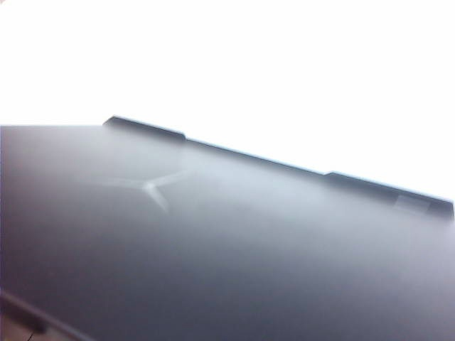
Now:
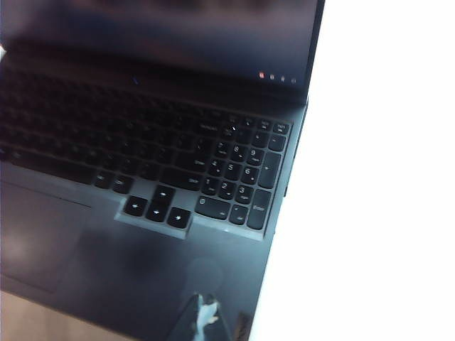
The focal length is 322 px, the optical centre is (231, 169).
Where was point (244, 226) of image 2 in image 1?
out of view
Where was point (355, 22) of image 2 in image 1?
out of view
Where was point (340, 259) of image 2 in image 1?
out of view
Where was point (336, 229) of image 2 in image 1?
out of view
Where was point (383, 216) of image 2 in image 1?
out of view
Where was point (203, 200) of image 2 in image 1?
out of view
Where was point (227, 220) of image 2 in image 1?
out of view
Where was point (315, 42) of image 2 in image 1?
out of view
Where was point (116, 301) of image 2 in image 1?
out of view
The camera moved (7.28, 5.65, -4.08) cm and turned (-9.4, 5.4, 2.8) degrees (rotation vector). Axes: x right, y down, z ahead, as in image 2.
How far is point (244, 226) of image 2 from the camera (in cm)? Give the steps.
Same point in image 1: out of view, so can't triangulate
Depth by eye ≈ 27.1 cm
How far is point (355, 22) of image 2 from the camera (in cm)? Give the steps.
Same point in image 1: out of view, so can't triangulate
Depth by eye ≈ 37.0 cm
